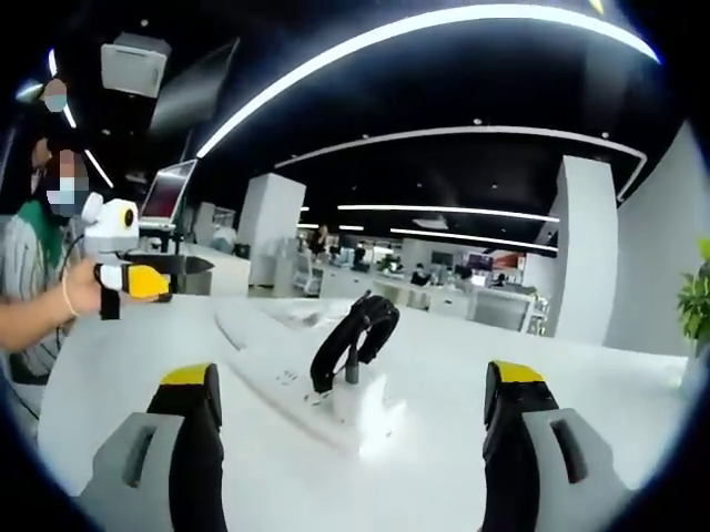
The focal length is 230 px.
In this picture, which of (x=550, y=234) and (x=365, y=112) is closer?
(x=365, y=112)

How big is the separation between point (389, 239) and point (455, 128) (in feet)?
9.90

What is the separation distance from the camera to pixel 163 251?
2.380 ft

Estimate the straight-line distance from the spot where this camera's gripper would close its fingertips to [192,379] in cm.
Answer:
9.8

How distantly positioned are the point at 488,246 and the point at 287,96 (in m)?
4.75

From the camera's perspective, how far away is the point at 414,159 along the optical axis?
335.4cm

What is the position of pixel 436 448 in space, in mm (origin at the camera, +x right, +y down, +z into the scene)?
(83, 184, 171)

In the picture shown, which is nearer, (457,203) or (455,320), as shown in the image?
(455,320)

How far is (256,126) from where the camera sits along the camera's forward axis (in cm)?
305.3

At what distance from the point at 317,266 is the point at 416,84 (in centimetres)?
277.4

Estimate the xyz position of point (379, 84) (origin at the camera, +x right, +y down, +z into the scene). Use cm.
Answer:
(28.3, -195.6, 196.7)

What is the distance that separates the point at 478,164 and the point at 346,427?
12.265 ft

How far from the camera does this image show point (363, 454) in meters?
0.16

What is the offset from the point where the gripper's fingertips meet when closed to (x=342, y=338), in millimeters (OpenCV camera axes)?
(-19, -4, 30)

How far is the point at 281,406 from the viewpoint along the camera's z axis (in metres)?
0.20

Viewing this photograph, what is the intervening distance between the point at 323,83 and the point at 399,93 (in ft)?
2.87

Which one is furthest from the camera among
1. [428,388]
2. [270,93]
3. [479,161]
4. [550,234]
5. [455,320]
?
[550,234]

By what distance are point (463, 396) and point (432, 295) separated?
2132 millimetres

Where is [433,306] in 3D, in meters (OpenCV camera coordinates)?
(0.793, 0.410, 2.224)

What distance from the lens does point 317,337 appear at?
0.47 meters

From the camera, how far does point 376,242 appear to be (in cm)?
509.1

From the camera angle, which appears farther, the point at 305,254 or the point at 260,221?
the point at 260,221

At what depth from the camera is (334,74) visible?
6.251ft

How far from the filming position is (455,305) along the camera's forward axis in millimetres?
2082

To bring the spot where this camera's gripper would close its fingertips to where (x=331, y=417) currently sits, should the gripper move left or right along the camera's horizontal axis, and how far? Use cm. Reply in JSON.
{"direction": "left", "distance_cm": 3.2}

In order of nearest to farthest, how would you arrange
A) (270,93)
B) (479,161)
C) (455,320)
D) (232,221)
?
(455,320) → (270,93) → (479,161) → (232,221)

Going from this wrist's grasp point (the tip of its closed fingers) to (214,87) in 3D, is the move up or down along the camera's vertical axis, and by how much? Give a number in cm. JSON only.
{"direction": "up", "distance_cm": 62.6}
